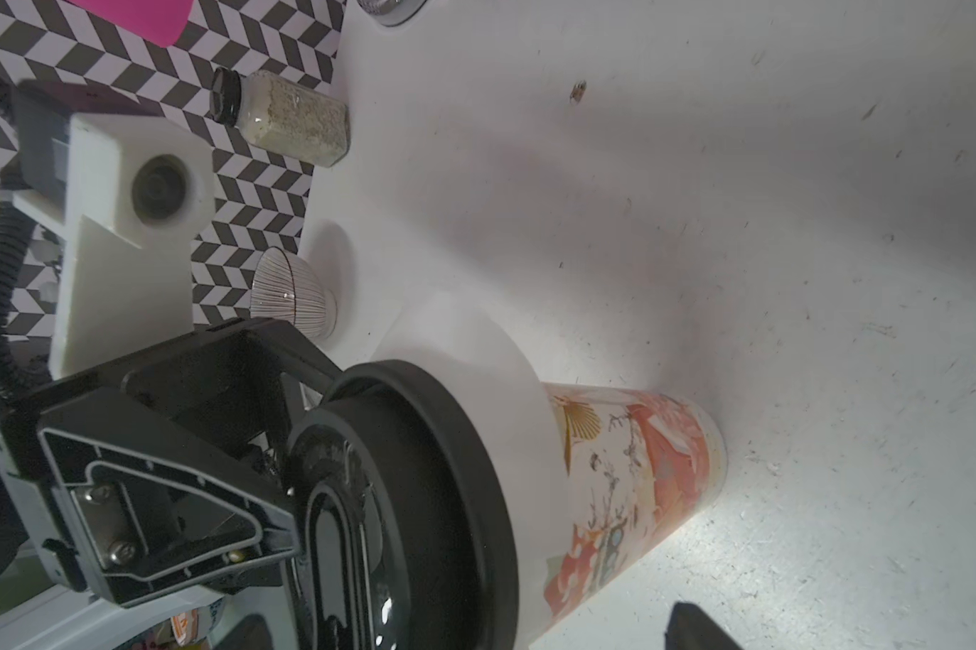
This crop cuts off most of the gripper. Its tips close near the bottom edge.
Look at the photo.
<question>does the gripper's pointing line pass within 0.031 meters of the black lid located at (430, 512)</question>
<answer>yes</answer>
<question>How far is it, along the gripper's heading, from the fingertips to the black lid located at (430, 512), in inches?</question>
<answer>The black lid located at (430, 512) is 0.5 inches ahead.</answer>
